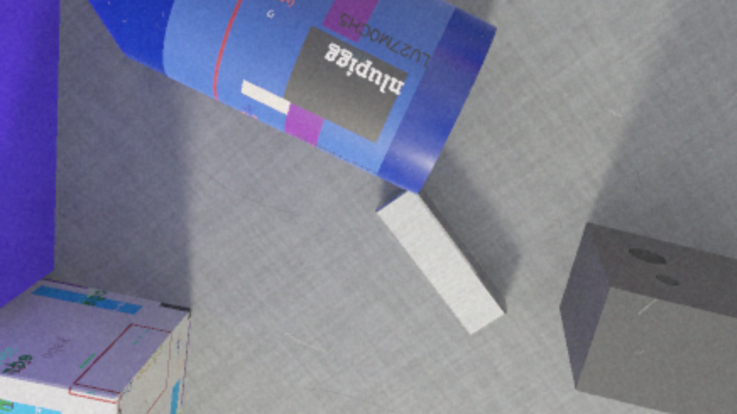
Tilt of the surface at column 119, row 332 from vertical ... 0°
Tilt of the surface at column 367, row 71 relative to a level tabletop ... 9°
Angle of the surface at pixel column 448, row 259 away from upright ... 90°
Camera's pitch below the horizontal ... 71°
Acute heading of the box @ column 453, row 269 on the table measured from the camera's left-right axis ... 53°
